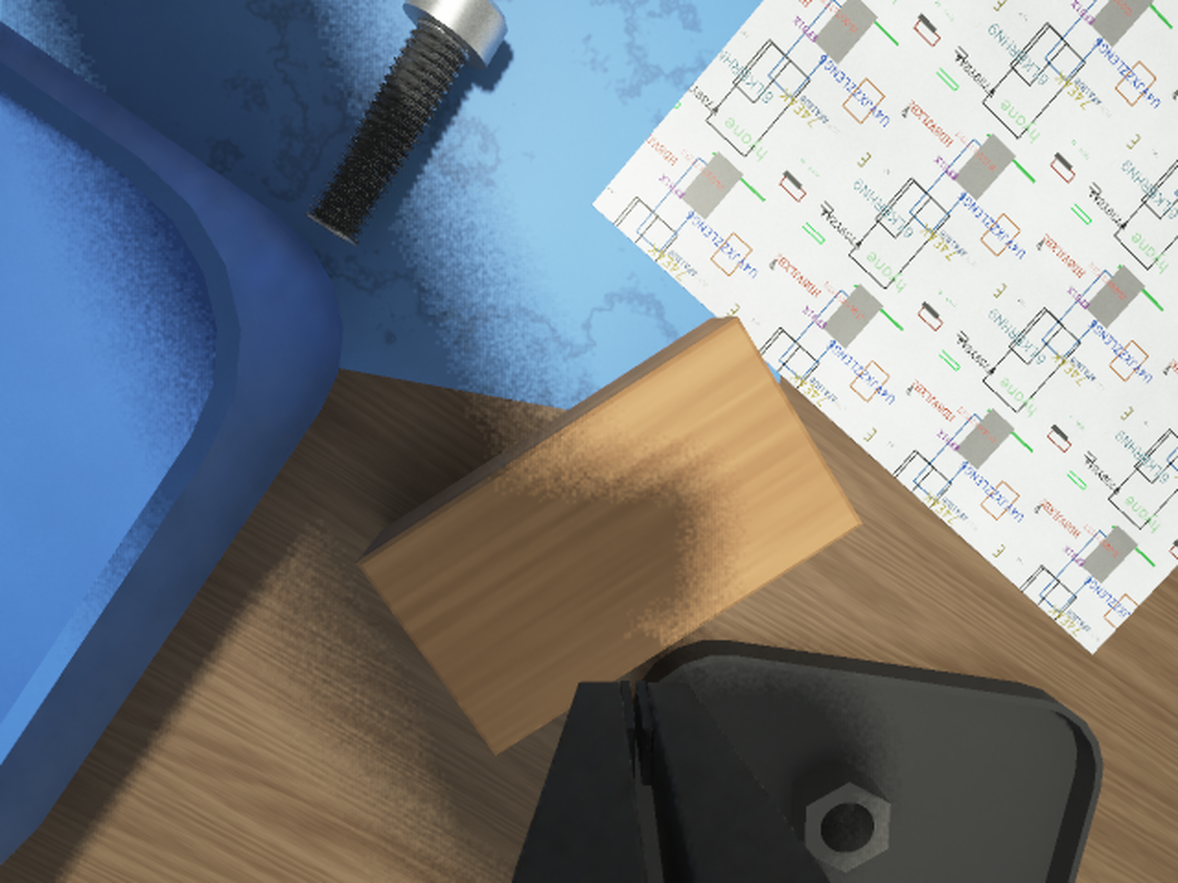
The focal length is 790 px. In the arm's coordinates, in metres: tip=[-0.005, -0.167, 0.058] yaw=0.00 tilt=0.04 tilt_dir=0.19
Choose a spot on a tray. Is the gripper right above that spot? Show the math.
Tray: pixel (921, 744)
Going straight down, the gripper lands at: (604, 583)
Offset right in the image ~ 0.103 m
Offset up in the image ~ -0.065 m
Image right, in the arm's axes = (cos(yaw), sin(yaw)) = (cos(0.00), sin(0.00)) = (1.000, 0.000)
Image up, in the arm's axes = (-sin(yaw), cos(yaw)) = (0.000, 1.000)
Move = offset right * image right + offset up * image up = 0.103 * (1.000, 0.000) + (-0.065) * (0.000, 1.000) = (0.103, -0.065) m
New position = tip + move = (-0.005, -0.167) + (0.103, -0.065) = (0.098, -0.232) m
Distance to move = sqrt(0.103**2 + (-0.065)**2) = 0.122 m
Lined up (within 0.02 m)? 0.122 >= 0.02, so no
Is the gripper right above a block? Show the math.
Block: pixel (610, 532)
Going straight down, the gripper lands at: (604, 583)
Offset right in the image ~ 0.002 m
Offset up in the image ~ 0.013 m
Image right, in the arm's axes = (cos(yaw), sin(yaw)) = (cos(0.00), sin(0.00)) = (1.000, 0.000)
Image up, in the arm's axes = (-sin(yaw), cos(yaw)) = (0.000, 1.000)
Move = offset right * image right + offset up * image up = 0.002 * (1.000, 0.000) + 0.013 * (0.000, 1.000) = (0.002, 0.013) m
New position = tip + move = (-0.005, -0.167) + (0.002, 0.013) = (-0.003, -0.154) m
Distance to move = sqrt(0.002**2 + 0.013**2) = 0.013 m
Lined up (within 0.02 m)? 0.013 < 0.02, so yes
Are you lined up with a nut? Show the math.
Nut: pixel (851, 832)
Going straight down, the gripper lands at: (604, 583)
Offset right in the image ~ 0.080 m
Offset up in the image ~ -0.090 m
Image right, in the arm's axes = (cos(yaw), sin(yaw)) = (cos(0.00), sin(0.00)) = (1.000, 0.000)
Image up, in the arm's axes = (-sin(yaw), cos(yaw)) = (0.000, 1.000)
Move = offset right * image right + offset up * image up = 0.080 * (1.000, 0.000) + (-0.090) * (0.000, 1.000) = (0.080, -0.090) m
New position = tip + move = (-0.005, -0.167) + (0.080, -0.090) = (0.075, -0.257) m
Distance to move = sqrt(0.080**2 + (-0.090)**2) = 0.120 m
Lined up (within 0.02 m)? 0.120 >= 0.02, so no
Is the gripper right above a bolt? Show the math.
Bolt: pixel (407, 103)
Going straight down, the gripper lands at: (604, 583)
Offset right in the image ~ -0.050 m
Offset up in the image ~ 0.121 m
Image right, in the arm's axes = (cos(yaw), sin(yaw)) = (cos(0.00), sin(0.00)) = (1.000, 0.000)
Image up, in the arm's axes = (-sin(yaw), cos(yaw)) = (0.000, 1.000)
Move = offset right * image right + offset up * image up = -0.050 * (1.000, 0.000) + 0.121 * (0.000, 1.000) = (-0.050, 0.121) m
New position = tip + move = (-0.005, -0.167) + (-0.050, 0.121) = (-0.055, -0.046) m
Distance to move = sqrt((-0.050)**2 + 0.121**2) = 0.131 m
Lined up (within 0.02 m)? 0.131 >= 0.02, so no
